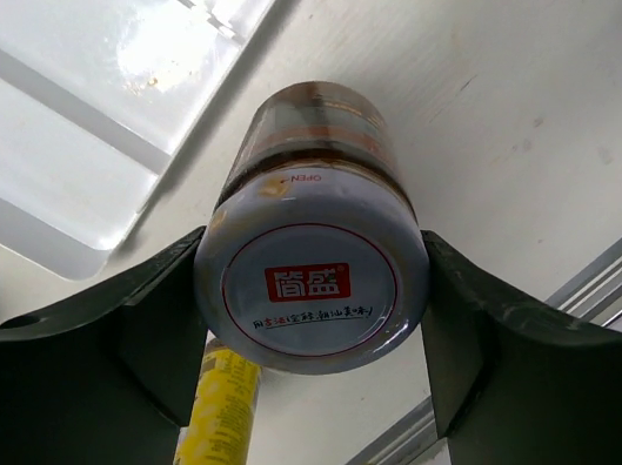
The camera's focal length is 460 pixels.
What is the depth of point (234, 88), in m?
0.262
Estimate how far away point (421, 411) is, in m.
0.350
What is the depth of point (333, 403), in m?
0.341
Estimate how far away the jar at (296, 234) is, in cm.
11.8
